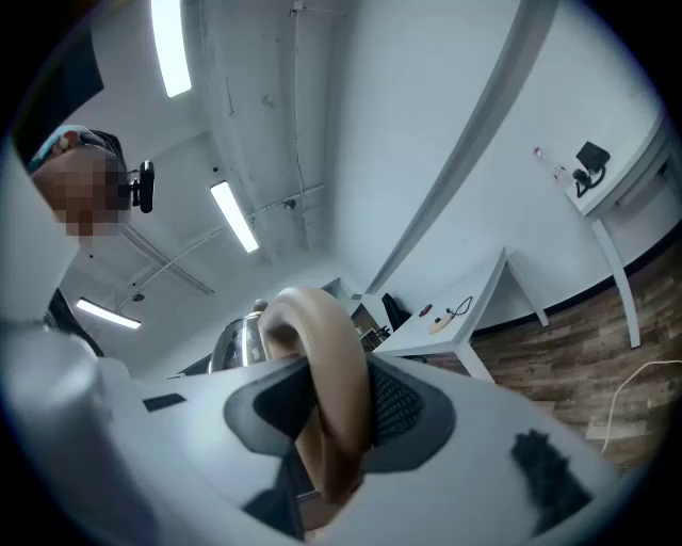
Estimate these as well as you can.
The range from the camera to the spot at pixel 301,245 is 3.81m.
With the tan curved handle seen at 326,373 set to zero depth, the spot at pixel 325,272 sits at 3.58m.
In this image, the depth of the spot at pixel 209,269 is roughly 2.70m.
